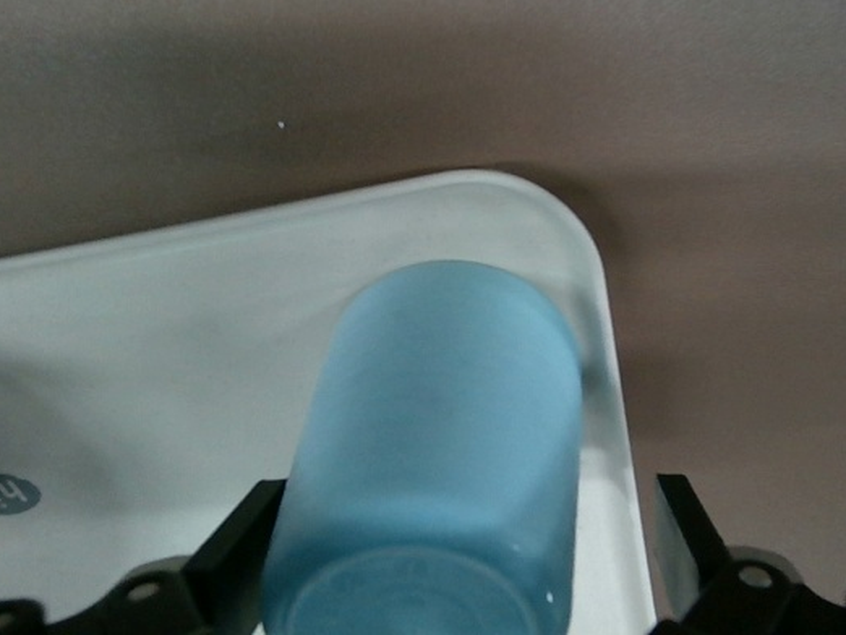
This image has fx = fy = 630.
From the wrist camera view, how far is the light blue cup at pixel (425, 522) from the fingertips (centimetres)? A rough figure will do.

It's 6 centimetres.

